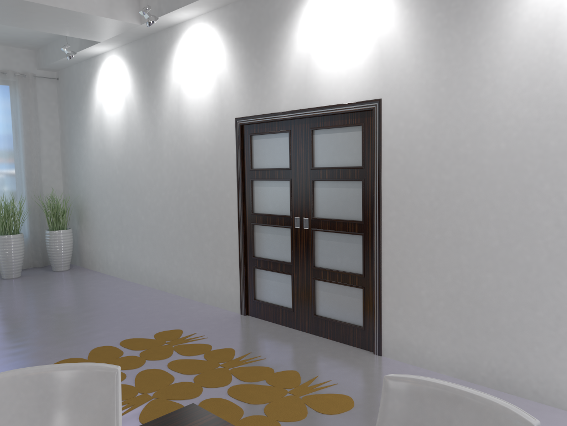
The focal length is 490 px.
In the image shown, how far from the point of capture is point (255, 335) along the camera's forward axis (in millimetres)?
4561

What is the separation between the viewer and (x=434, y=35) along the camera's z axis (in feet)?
11.4

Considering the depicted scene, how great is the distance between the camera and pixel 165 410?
315 cm

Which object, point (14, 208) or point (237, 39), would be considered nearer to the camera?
point (237, 39)

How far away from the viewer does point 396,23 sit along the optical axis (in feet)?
12.0

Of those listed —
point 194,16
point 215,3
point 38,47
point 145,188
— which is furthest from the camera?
point 38,47

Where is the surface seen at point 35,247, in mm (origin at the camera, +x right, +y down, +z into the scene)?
(-4033, 563, 7991)

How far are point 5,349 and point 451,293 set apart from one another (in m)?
3.79

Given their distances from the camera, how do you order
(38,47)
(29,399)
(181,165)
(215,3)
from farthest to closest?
(38,47), (181,165), (215,3), (29,399)

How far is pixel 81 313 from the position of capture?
17.7 ft

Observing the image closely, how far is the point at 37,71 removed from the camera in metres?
7.95

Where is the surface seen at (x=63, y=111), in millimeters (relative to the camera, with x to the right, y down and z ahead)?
(-3615, -1660, 8064)

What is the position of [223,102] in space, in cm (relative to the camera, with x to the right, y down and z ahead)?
(-63, -116, 517)

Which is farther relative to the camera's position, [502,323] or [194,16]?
[194,16]

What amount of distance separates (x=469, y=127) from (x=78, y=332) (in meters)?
3.94

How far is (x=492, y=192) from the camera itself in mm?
3272

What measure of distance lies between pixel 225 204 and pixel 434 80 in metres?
2.60

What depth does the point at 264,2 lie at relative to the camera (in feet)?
15.2

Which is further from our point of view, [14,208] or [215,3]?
[14,208]

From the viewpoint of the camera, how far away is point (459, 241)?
11.4 ft

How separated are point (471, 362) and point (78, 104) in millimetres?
6713

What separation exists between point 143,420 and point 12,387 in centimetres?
140

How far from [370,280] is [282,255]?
1047 millimetres
